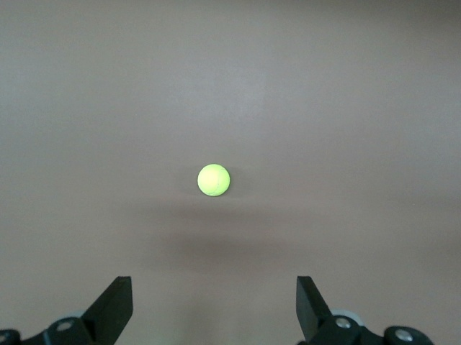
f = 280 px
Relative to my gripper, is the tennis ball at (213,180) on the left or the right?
Confirmed: left.
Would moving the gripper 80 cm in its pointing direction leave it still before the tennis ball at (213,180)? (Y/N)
N
